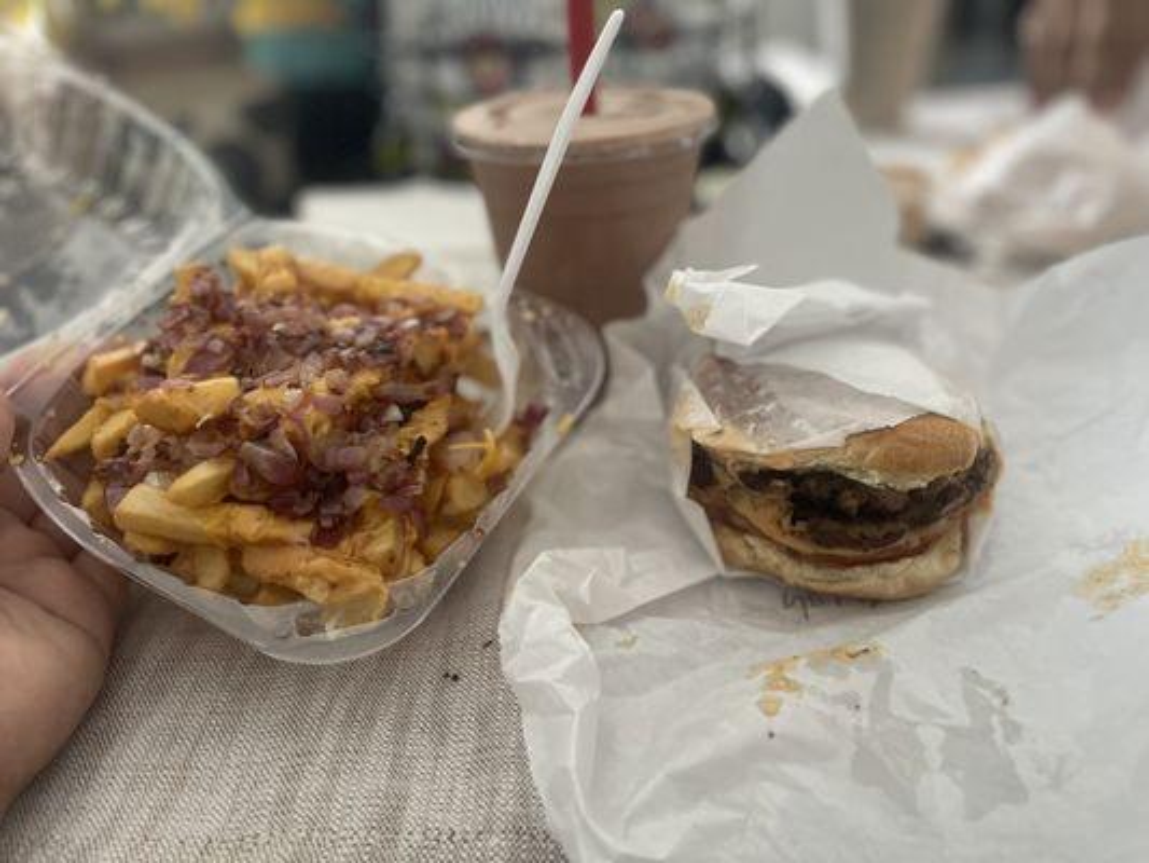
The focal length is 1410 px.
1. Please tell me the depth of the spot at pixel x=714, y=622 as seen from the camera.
about 47.2 cm
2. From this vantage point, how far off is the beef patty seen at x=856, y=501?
about 46.2 cm
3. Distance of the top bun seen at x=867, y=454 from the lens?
about 45.3 cm
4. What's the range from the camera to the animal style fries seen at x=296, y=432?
about 43.5 cm
